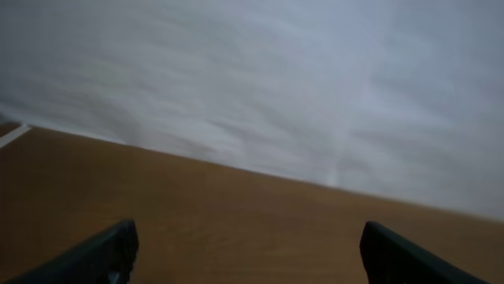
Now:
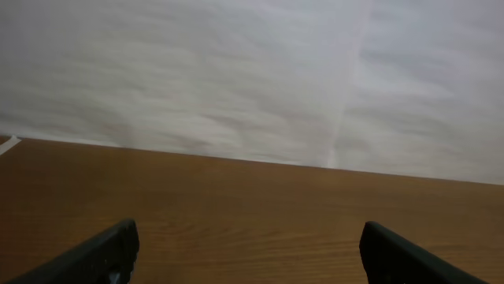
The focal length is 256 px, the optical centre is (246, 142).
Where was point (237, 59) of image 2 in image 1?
[250, 71]
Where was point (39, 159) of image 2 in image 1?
[46, 149]
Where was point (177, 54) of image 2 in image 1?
[192, 61]
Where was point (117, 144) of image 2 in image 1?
[123, 142]
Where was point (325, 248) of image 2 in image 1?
[319, 266]
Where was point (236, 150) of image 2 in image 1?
[239, 159]
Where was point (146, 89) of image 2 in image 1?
[157, 91]
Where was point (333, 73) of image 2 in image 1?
[342, 94]
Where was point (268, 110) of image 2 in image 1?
[274, 123]
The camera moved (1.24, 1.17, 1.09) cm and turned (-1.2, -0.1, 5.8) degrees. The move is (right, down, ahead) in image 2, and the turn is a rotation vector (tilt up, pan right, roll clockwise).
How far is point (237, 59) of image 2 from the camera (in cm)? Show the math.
In image 1: (250, 71)
Lens distortion: small
Corrected for the turn = (250, 71) rotated by (1.2, 0.1, -5.8) degrees = (243, 65)
Disparity in x = 243 - 237 = 6 px, too small to triangulate
Depth ≈ 57.6 cm
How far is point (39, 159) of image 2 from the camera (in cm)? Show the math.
In image 1: (46, 149)
Lens distortion: small
Corrected for the turn = (46, 149) rotated by (1.2, 0.1, -5.8) degrees = (48, 164)
Disparity in x = 48 - 39 = 9 px, too small to triangulate
Depth ≈ 56.4 cm
